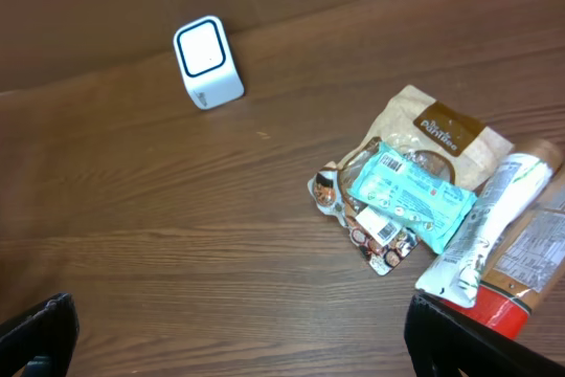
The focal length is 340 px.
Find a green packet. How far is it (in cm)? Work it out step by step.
Location: (429, 204)
Opposite edges: (365, 163), (458, 225)
Size in the image = √((458 − 365)² + (225 − 163)²) = 112 px
Physical size ≈ 12.5 cm
Depth = focal length × physical size / size in the image = 340 × 12.5 / 112 = 37.9 cm
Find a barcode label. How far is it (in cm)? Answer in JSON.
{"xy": [387, 160], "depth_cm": 41.5}
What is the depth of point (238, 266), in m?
0.489
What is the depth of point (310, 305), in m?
0.439
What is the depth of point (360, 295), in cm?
42.2
